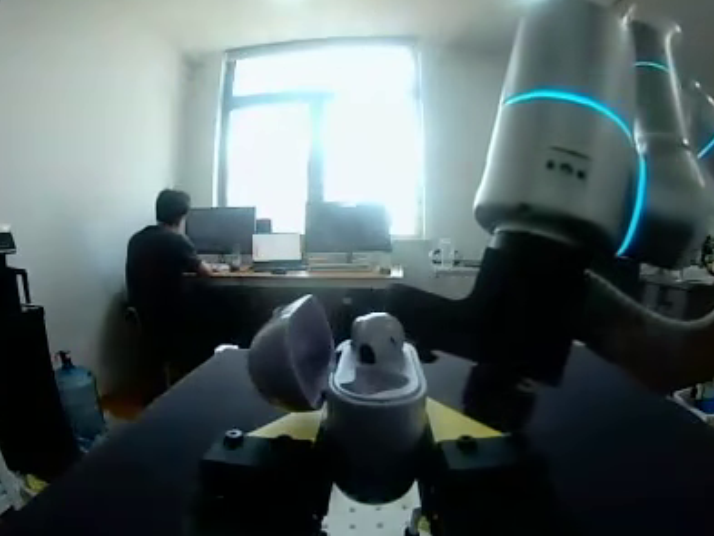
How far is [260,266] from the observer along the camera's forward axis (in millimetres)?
2405

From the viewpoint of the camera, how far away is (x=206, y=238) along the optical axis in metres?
2.594

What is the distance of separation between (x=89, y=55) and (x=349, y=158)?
199.9 centimetres

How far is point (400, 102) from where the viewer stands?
2.701 metres

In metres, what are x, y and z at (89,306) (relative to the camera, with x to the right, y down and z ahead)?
(-1.558, 0.232, 1.829)

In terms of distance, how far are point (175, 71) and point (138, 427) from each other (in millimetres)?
3065

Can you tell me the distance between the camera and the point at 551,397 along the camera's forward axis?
0.432 meters

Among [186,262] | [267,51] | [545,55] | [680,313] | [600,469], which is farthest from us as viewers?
[267,51]

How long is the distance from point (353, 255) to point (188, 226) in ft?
4.015

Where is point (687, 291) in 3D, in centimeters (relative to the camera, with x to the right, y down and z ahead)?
(139.1, 11.3, 116.6)

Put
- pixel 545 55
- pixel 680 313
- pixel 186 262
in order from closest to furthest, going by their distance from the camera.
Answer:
pixel 545 55 → pixel 680 313 → pixel 186 262

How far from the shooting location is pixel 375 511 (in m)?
0.246

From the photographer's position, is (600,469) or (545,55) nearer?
(545,55)

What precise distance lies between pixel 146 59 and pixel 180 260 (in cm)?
156.2

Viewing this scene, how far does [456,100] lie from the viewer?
2.640 m

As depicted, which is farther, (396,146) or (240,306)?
(396,146)

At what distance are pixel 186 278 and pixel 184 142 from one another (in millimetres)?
1491

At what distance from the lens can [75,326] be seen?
169.8 centimetres

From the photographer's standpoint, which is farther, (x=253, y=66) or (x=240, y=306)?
(x=253, y=66)

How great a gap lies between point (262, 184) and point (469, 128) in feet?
5.426

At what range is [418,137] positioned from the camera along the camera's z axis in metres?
2.704

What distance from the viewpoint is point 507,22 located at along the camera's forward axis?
2254 millimetres

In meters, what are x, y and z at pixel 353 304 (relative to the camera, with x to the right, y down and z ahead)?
(-0.021, 0.208, 2.186)
